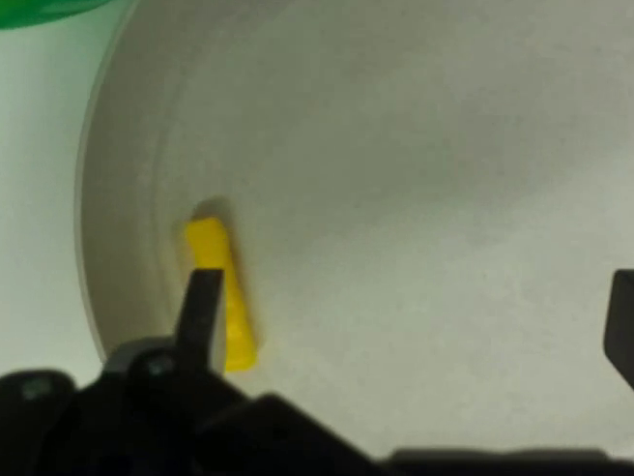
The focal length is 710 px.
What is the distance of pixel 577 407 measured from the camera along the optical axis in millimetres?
243

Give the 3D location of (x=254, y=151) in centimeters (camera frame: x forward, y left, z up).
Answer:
(23.6, 2.1, 2.9)

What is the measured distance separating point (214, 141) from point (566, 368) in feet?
0.455

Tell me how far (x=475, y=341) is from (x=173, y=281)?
4.12 inches

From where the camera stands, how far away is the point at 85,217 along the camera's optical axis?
225mm

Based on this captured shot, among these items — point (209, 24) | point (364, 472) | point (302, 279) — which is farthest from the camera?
point (302, 279)

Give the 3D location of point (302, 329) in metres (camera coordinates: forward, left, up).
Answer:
(0.250, 0.005, -0.032)

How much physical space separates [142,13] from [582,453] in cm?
16.5

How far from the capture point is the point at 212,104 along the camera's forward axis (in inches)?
9.19

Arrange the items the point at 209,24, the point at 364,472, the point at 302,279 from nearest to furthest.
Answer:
the point at 364,472, the point at 209,24, the point at 302,279

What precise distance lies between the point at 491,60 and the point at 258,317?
11.6 cm

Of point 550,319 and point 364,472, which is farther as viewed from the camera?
point 550,319

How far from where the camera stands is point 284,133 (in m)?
0.234

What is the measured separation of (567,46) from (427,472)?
0.166 metres

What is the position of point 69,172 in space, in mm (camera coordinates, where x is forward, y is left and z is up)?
(249, 89, 23)

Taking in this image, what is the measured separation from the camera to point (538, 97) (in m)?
0.224

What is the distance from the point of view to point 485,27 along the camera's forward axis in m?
0.221

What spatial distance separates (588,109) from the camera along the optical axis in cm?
22.3

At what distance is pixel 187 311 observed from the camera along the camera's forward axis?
13.6 cm

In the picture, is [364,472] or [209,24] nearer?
[364,472]

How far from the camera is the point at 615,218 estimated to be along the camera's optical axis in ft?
0.750

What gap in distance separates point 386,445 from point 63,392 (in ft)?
0.557

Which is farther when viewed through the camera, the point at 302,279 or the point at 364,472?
the point at 302,279
